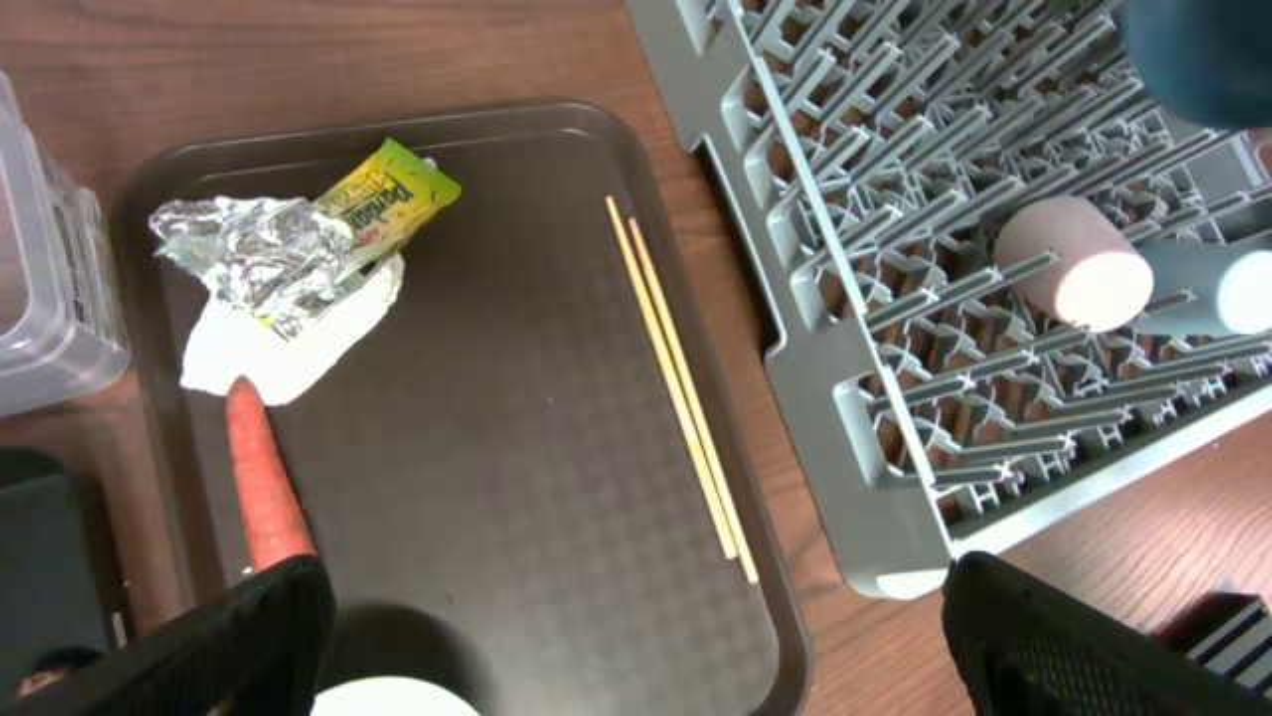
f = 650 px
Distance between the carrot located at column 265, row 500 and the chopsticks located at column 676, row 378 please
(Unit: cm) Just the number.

23.4

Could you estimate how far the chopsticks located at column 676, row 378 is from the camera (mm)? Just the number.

409

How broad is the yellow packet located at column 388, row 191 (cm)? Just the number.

5.9

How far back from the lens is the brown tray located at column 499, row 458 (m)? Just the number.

0.368

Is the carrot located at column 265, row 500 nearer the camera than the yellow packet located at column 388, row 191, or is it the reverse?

carrot

